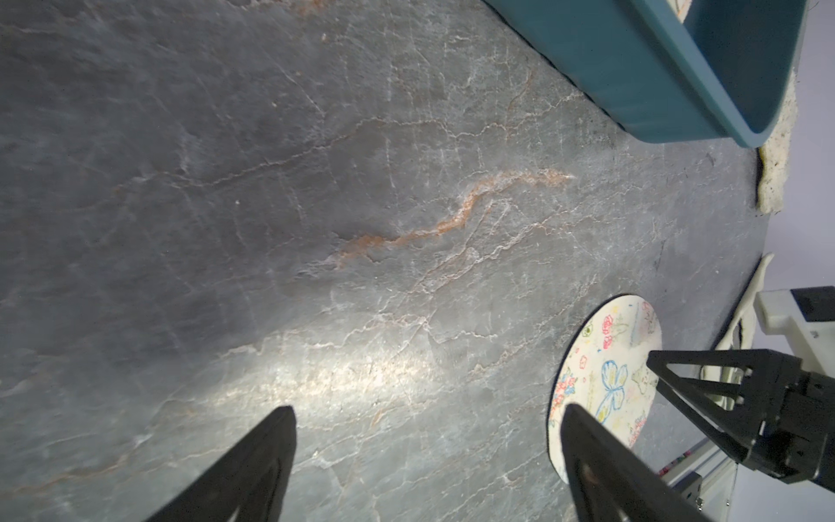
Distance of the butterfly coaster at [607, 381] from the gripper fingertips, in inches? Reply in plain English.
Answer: About 9.7 in.
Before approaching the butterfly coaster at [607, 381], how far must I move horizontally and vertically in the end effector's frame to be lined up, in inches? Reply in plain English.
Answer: Shift 6.7 in to the right and 4.9 in down.
